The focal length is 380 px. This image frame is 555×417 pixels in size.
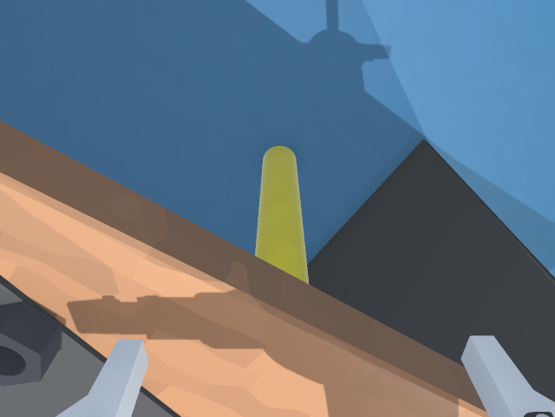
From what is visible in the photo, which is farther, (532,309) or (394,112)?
(394,112)

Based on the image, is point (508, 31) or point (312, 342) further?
point (508, 31)

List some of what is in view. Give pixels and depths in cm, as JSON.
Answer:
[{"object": "nut", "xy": [27, 340], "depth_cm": 12.5}]

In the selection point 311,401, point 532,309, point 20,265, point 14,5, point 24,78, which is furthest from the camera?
point 24,78

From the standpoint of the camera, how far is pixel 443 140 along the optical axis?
0.99 metres

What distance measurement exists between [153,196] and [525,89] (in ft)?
3.29

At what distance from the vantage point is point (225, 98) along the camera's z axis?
36.65 inches

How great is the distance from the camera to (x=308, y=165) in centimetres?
102.4

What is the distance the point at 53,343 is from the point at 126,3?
2.904 ft

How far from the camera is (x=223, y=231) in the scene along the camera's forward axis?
1.14 meters

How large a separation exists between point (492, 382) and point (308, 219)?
1.00m

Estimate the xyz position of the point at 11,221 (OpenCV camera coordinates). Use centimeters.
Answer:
(-8.3, 0.4, 11.8)

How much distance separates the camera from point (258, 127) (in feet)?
3.18

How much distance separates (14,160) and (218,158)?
906 mm

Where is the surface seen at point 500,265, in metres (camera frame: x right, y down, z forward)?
(0.356, 0.091, 0.602)

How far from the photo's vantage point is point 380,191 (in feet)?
3.41

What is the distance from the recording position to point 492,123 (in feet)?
3.16

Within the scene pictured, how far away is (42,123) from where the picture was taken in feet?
3.16
